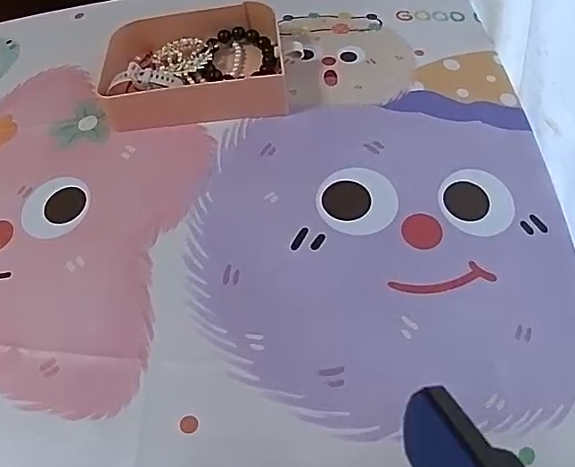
Guess how far the point at (533,91) is from the lens. -> 45 cm.
Guess how far the point at (529,373) is from the lens. -> 35 cm.
Guess how far the point at (428,32) is from the lens. -> 56 cm.
Guess how far the point at (188,9) is from the lens. -> 62 cm.
Guess how far the point at (540,353) is from the lens. -> 36 cm.
Guess how far the point at (533,156) is from the lens. -> 46 cm.
the depth at the point at (357,51)? -> 55 cm.
